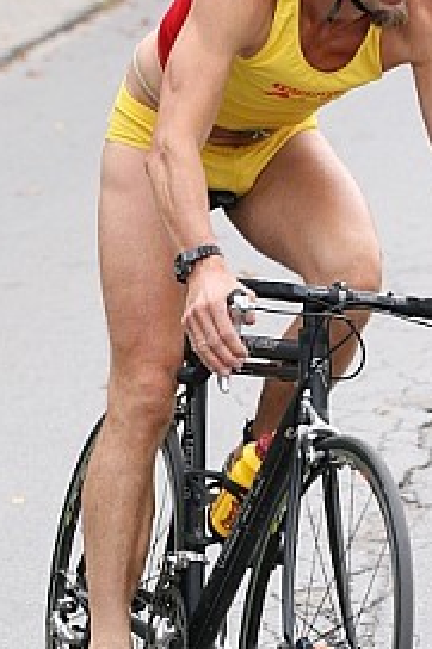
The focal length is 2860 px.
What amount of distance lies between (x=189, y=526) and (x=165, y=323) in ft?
1.34

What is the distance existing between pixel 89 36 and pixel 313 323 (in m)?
13.0

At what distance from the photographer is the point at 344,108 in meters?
13.8

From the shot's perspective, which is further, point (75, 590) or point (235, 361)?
point (75, 590)

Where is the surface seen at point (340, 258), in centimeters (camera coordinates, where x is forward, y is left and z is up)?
(514, -22, 12)

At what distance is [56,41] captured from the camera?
1758cm

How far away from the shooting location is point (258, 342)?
4.90m

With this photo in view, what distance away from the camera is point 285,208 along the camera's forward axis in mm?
5311

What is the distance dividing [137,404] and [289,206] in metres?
0.47

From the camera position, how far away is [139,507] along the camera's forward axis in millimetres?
5310

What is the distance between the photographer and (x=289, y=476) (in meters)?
4.85

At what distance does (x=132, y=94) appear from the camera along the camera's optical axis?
5.27 m

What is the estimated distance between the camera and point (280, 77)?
5.00 metres

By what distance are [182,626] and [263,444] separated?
0.38 metres

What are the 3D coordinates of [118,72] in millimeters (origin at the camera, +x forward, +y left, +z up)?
(15762, 539, 1387)

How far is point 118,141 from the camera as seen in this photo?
5.25 m

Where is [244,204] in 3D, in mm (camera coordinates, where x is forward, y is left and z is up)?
(5427, -54, 229)

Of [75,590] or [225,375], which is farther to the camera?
[75,590]

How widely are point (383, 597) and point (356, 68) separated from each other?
3.12 ft

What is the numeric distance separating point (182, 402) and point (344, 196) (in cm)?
49
